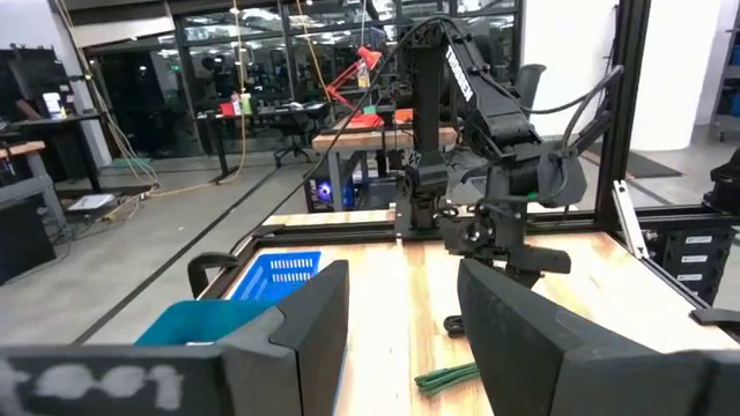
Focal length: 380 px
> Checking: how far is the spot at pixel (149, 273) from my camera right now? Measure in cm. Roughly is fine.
255 centimetres
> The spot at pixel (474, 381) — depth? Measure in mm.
437 millimetres
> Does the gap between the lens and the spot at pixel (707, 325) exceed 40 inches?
no
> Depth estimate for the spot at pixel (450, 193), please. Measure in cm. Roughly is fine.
80 centimetres
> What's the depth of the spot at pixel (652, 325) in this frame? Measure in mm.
497 millimetres
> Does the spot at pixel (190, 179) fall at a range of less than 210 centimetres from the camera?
no
